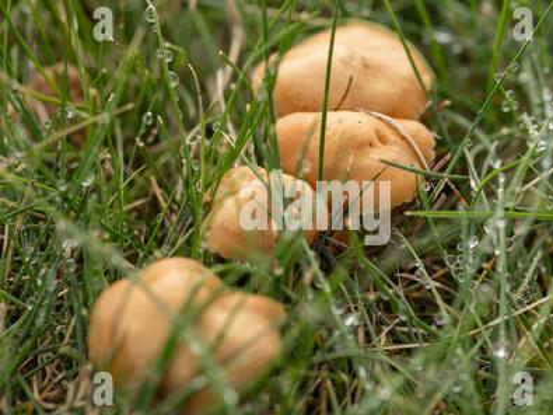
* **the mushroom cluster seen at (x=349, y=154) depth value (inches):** 11.3
